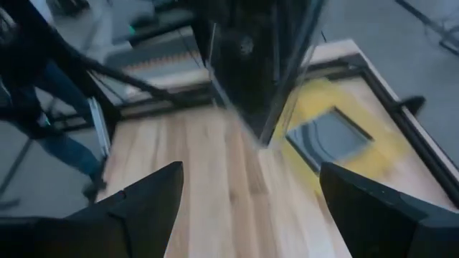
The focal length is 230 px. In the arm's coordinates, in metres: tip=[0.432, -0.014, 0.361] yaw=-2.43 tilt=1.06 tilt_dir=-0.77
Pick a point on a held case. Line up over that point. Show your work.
Held case: pixel (250, 58)
Spot straight below the gripper: below the image
Offset right in the image ≈ 0.004 m
Offset up in the image ≈ 0.118 m
Image right, in the arm's axes = (cos(yaw), sin(yaw)) = (cos(-2.43), sin(-2.43)) = (-0.757, -0.653)
Image up, in the arm's axes = (-sin(yaw), cos(yaw)) = (0.653, -0.757)
Move = offset right * image right + offset up * image up = 0.004 * (-0.757, -0.653) + 0.118 * (0.653, -0.757) = (0.074, -0.092) m
New position = tip + move = (0.432, -0.014) + (0.074, -0.092) = (0.506, -0.106) m
Distance to move = sqrt(0.074^2 + (-0.092)^2) = 0.118 m
Lined up to begin with (within 0.02 m)? 0.118 >= 0.02, so no
